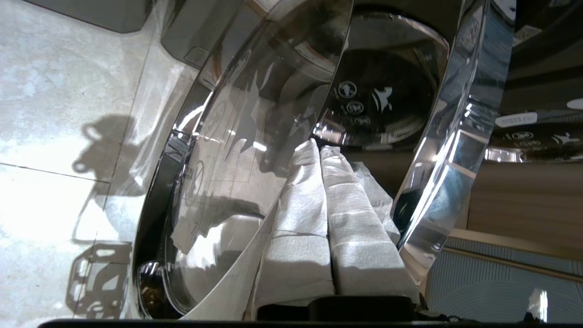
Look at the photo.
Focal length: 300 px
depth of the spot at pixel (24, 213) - 672mm
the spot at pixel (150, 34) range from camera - 827mm
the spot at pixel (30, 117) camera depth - 682mm
